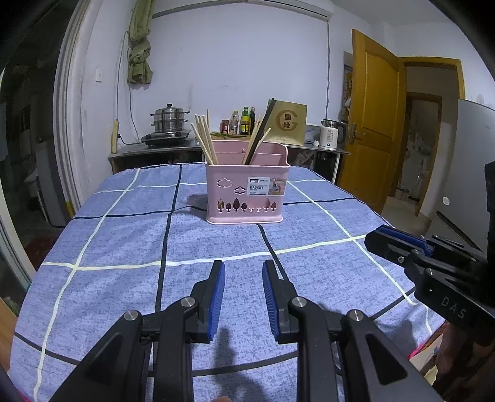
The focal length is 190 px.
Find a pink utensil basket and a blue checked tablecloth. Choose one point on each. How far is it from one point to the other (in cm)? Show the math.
Pink utensil basket: pixel (247, 198), depth ≈ 33.4 cm
Blue checked tablecloth: pixel (123, 234), depth ≈ 28.8 cm
Offset across the image ≈ 23.0 cm
Depth offset = 33.4 - 28.8 = 4.6 cm
Straight-line distance = √(offset across the image² + depth offset²) = √(23.0² + 4.6²) = 23.5 cm
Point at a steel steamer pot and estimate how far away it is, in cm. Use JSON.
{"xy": [168, 119], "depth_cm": 116.8}
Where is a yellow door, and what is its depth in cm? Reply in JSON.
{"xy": [371, 117], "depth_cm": 126.1}
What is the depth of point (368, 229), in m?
0.351
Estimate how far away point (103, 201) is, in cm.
39.4
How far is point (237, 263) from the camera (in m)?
0.261
